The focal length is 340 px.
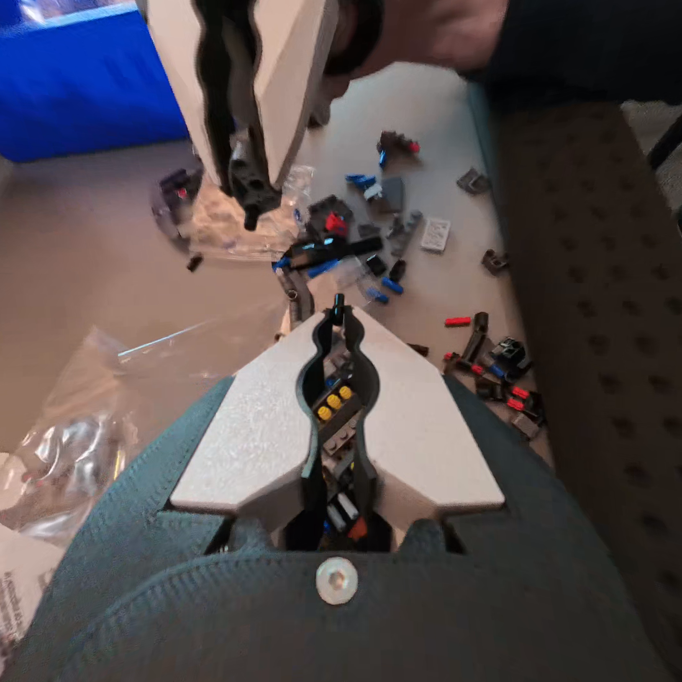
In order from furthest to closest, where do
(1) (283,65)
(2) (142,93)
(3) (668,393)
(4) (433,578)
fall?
1. (2) (142,93)
2. (3) (668,393)
3. (1) (283,65)
4. (4) (433,578)

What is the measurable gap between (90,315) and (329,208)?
0.208 m

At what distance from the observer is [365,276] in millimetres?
236

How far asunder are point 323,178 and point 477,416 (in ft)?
0.845

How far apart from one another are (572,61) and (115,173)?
0.381 metres

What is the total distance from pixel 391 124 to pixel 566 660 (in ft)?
1.109

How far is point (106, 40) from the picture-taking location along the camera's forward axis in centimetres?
24.3

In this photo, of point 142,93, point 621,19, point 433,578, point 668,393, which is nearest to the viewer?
point 433,578

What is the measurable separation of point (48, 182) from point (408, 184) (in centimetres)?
35.0

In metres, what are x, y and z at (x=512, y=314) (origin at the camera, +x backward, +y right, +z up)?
(-0.218, 0.111, 0.017)

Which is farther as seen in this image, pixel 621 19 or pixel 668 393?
pixel 621 19

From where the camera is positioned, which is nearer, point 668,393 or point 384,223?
point 668,393

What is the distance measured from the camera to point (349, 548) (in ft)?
0.574

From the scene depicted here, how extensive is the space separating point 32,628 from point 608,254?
269 mm

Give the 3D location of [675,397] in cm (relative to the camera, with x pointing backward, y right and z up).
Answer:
(-16.7, 16.7, -2.9)

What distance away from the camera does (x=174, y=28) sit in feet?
0.382

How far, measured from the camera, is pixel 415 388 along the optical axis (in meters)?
0.090

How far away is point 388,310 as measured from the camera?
0.762ft

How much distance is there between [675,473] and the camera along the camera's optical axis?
0.155m

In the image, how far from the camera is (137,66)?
26.0 cm

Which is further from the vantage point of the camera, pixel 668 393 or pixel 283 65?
pixel 668 393

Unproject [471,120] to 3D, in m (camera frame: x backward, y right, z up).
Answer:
(-0.281, 0.108, 0.180)

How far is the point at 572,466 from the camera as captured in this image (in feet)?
0.553
